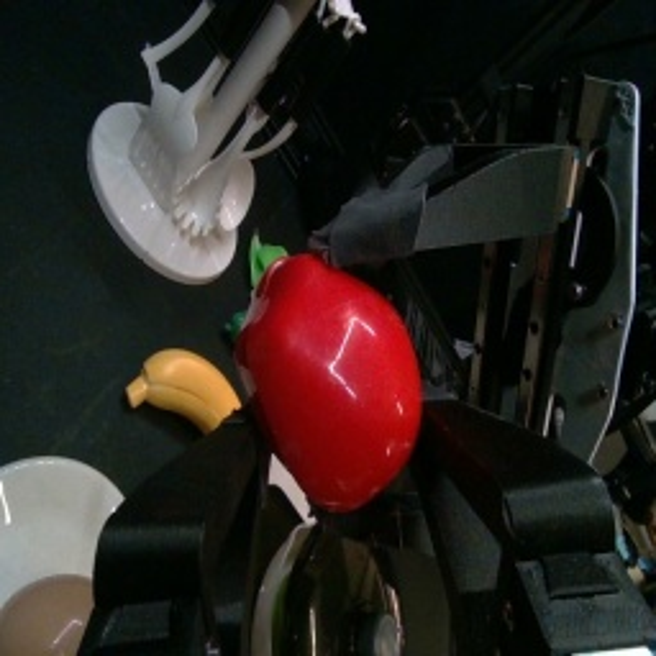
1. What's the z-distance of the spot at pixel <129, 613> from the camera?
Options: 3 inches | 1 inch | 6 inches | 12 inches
3 inches
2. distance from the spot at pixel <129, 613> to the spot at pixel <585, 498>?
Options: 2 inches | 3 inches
3 inches
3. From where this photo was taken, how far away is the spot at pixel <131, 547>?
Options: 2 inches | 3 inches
3 inches
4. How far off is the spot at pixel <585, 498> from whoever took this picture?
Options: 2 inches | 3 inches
3 inches
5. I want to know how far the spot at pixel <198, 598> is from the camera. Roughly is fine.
3 inches.
